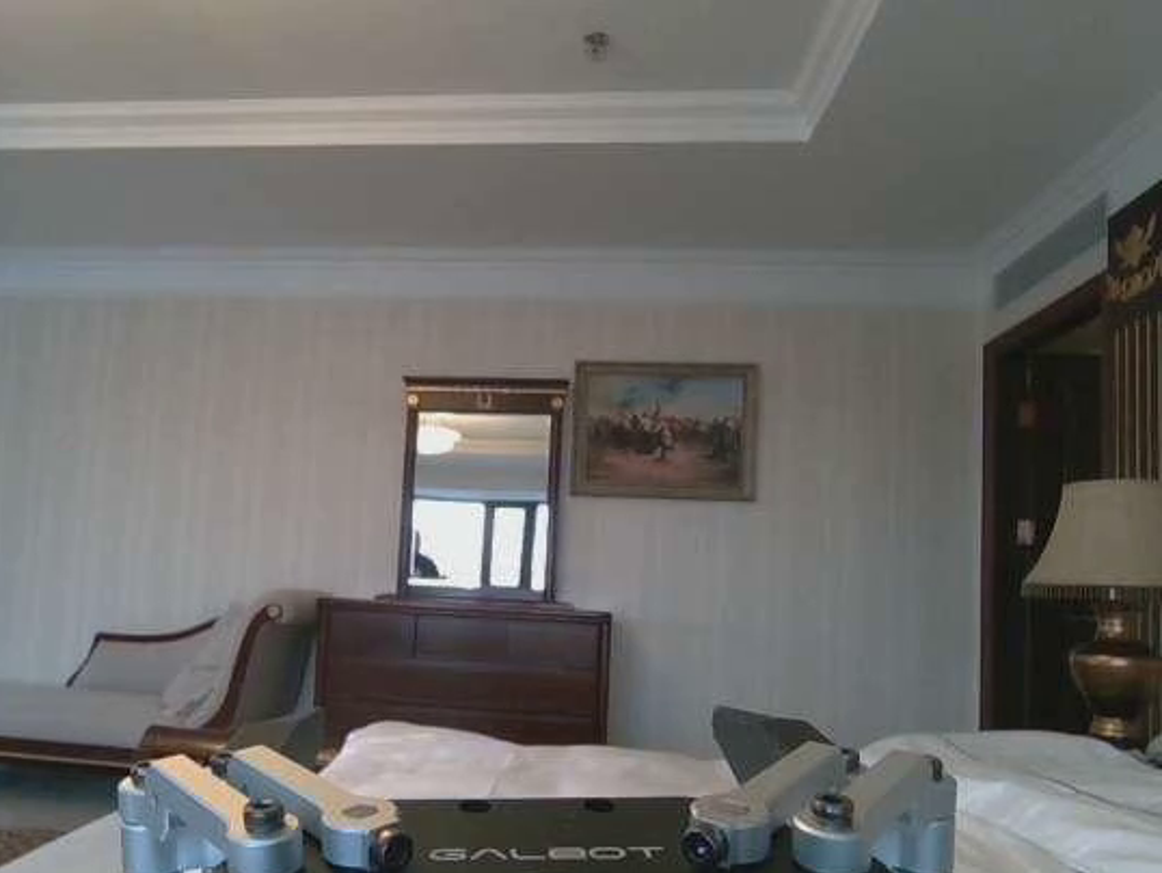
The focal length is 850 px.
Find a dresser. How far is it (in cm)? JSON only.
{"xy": [517, 670], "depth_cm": 327.8}
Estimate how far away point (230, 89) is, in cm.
290.5
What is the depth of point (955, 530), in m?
3.585
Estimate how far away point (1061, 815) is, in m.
1.117
